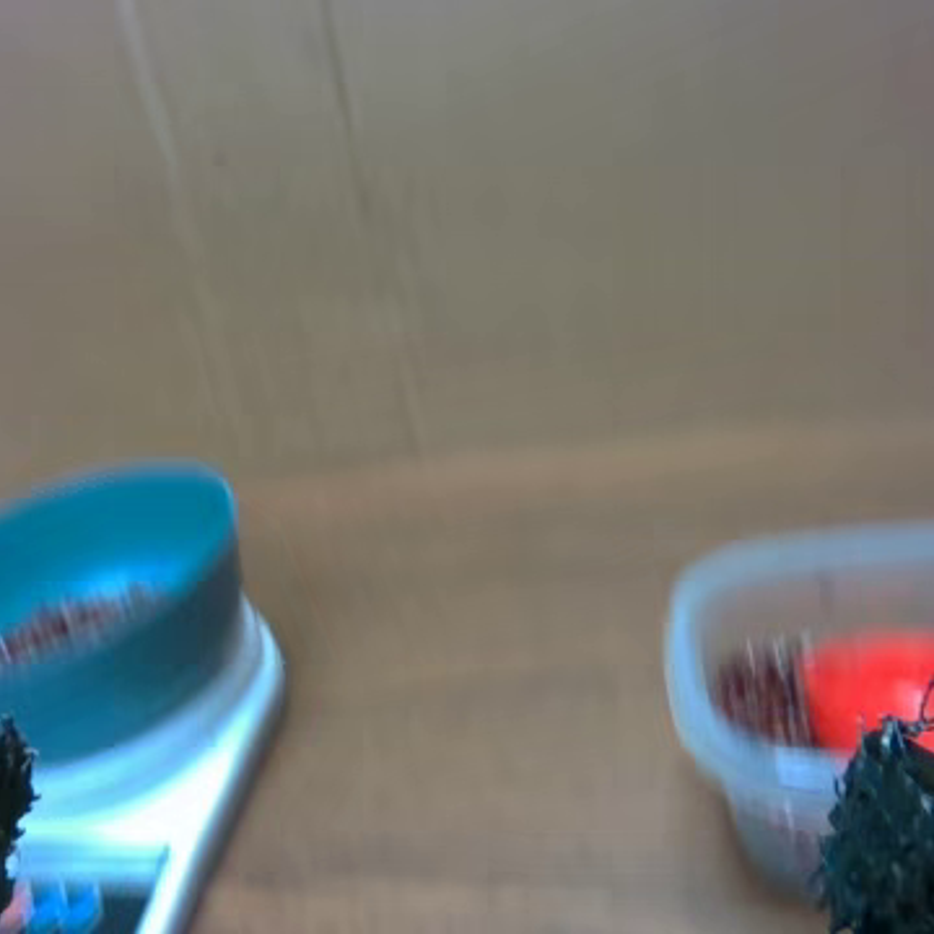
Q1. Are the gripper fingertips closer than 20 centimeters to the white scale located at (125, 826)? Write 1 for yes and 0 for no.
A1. 0

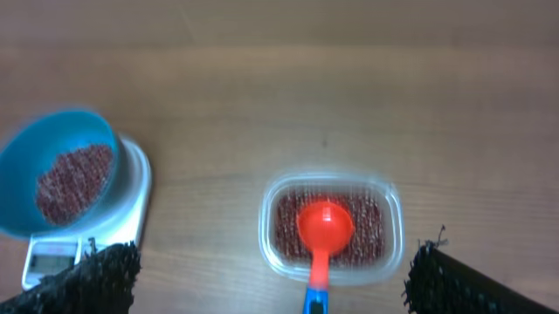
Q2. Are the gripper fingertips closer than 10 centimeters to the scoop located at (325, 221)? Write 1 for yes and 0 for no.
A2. 0

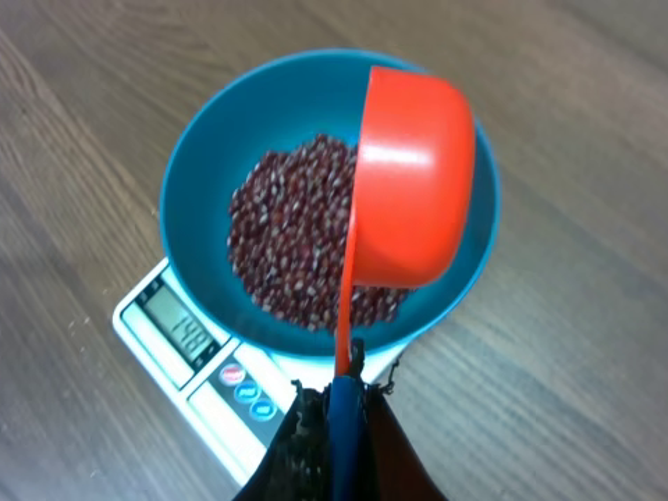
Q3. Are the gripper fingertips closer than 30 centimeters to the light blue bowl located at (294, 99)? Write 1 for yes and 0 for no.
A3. 1

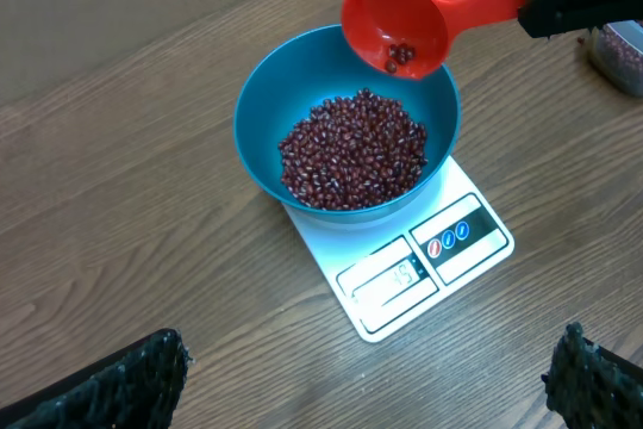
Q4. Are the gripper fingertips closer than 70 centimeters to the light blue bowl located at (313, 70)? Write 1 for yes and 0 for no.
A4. 1

